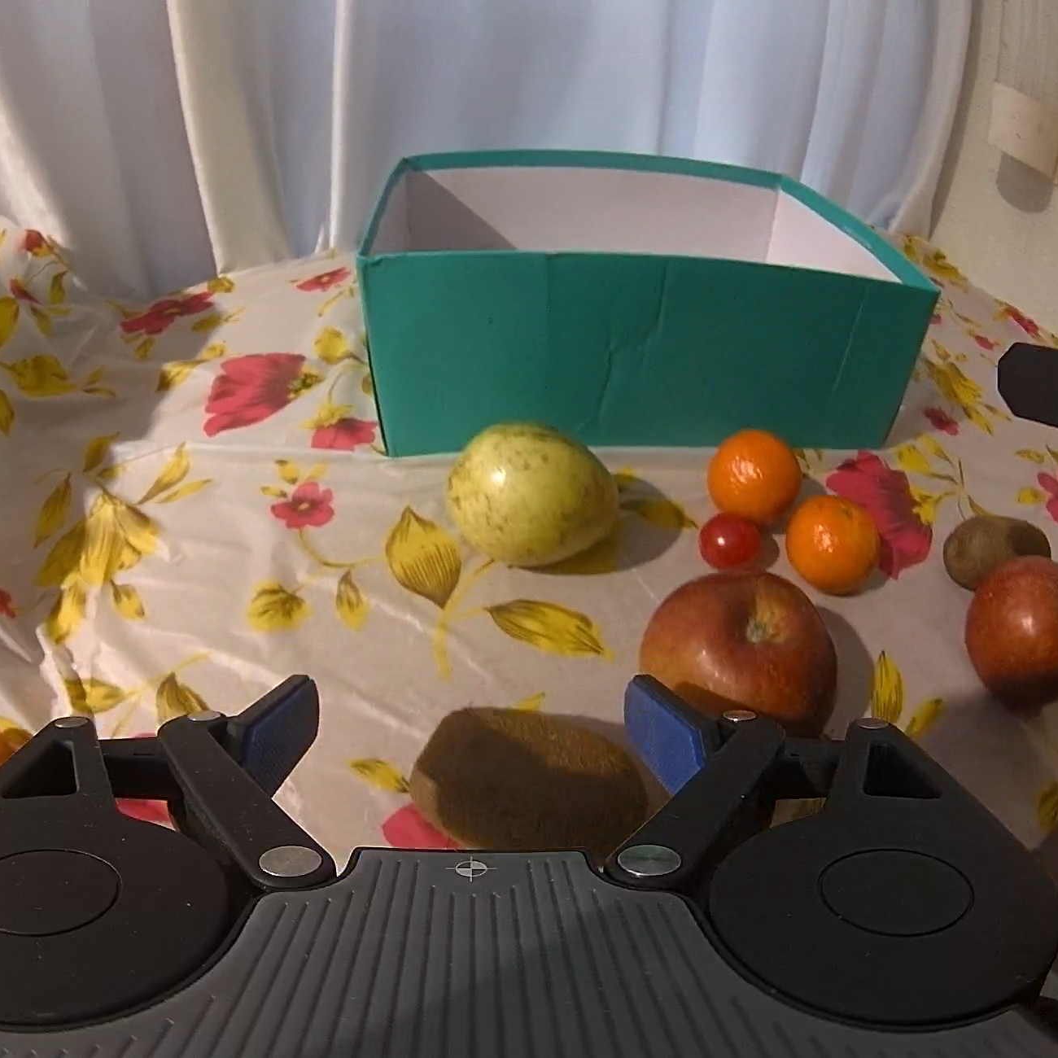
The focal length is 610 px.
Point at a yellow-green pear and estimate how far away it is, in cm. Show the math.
Pixel: (533, 493)
Edges: (455, 460), (606, 536)
Span in the image = √((606 − 455)² + (536 − 460)²) = 169 px
Real span ≈ 6.5 cm
Depth = focal length × real span / span in the image = 610 × 6.5 / 169 = 23.5 cm
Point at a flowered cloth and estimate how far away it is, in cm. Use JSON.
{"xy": [20, 424], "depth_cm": 31.9}
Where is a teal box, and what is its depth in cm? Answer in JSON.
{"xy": [639, 351], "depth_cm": 25.5}
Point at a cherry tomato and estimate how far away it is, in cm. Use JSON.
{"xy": [730, 542], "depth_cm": 23.8}
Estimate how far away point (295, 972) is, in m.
0.043
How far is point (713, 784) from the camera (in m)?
0.076
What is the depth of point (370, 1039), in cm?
3.7
